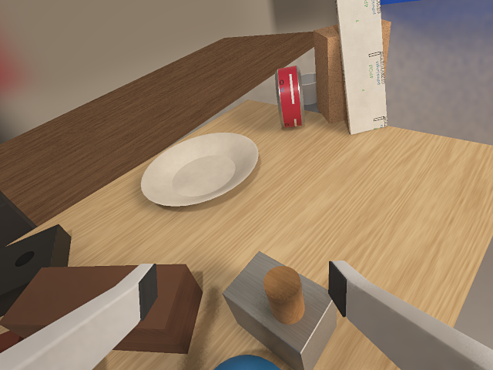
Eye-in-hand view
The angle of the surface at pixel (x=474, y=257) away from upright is 90 degrees.
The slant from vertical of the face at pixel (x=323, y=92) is 0 degrees.
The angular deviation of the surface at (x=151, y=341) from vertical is 0 degrees.
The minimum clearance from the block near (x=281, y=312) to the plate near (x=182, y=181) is 10.7 cm.
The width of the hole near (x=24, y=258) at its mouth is 1.9 cm.
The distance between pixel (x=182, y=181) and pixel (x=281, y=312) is 25.1 cm.
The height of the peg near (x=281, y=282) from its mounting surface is 2.8 cm.
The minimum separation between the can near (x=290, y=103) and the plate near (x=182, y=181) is 5.4 cm.
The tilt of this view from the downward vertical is 52 degrees.
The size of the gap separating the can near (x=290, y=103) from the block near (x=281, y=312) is 23.3 cm.
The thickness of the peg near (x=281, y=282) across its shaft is 2.0 cm.
